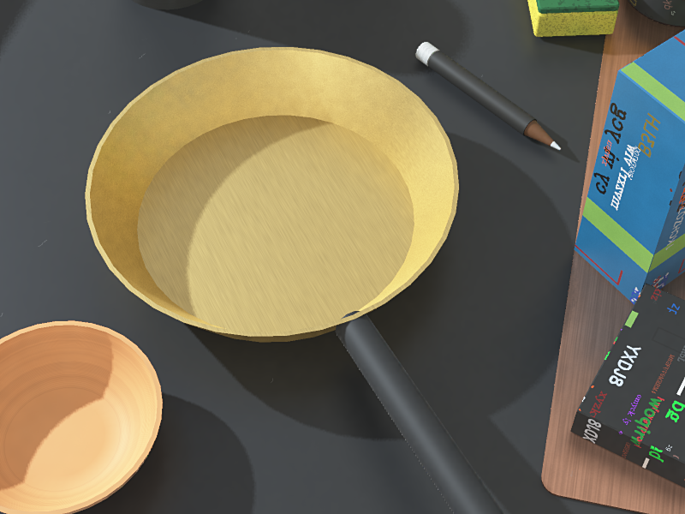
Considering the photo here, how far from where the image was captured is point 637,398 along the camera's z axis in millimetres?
692

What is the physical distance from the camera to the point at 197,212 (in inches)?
31.76

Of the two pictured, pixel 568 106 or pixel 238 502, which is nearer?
pixel 238 502

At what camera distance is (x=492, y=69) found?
887 millimetres

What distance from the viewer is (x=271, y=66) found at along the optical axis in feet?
2.766

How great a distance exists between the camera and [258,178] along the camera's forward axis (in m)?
0.823

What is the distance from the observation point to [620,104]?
0.667 m

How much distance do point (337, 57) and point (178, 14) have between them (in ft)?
0.531

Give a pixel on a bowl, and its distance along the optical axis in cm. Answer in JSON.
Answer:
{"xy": [72, 416], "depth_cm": 71.6}

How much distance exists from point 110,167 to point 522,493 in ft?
1.112

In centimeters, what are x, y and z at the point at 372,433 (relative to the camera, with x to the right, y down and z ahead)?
(1.8, 10.5, 71.2)

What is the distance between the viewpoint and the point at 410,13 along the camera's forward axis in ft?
3.031

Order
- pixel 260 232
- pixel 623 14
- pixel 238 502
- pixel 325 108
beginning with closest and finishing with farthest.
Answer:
pixel 238 502 < pixel 260 232 < pixel 325 108 < pixel 623 14

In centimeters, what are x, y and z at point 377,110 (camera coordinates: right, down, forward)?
(2.4, -10.2, 83.2)

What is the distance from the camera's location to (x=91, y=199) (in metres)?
0.763

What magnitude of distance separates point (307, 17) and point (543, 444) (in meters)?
0.394

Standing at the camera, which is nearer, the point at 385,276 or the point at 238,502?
the point at 238,502

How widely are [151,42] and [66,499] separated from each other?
0.378m
